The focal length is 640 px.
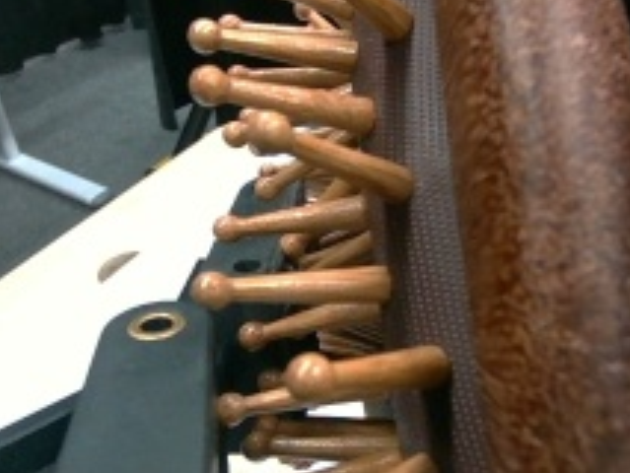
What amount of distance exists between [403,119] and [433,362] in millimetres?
31

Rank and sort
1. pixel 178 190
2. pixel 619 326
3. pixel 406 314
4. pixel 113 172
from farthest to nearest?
pixel 113 172
pixel 178 190
pixel 406 314
pixel 619 326

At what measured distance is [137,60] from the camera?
2426 mm

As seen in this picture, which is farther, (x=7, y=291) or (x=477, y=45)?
(x=7, y=291)

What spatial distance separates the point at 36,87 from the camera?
2279 mm

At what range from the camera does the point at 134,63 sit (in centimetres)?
241.1

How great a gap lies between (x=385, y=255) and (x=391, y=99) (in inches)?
0.82

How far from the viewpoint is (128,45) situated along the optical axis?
2.54 metres

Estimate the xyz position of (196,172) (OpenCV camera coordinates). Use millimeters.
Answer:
(-119, -65, 673)

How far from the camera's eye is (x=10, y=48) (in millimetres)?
2234

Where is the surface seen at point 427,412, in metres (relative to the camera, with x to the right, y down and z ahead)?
(0.013, 0.021, 0.075)

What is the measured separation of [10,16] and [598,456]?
247.1 cm

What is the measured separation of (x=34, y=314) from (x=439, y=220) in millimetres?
501

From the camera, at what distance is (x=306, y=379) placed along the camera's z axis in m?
0.07

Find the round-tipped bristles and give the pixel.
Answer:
[297, 282]

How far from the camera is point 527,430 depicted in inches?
2.08

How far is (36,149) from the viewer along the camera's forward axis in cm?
194.8

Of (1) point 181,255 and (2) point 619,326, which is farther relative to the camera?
(1) point 181,255
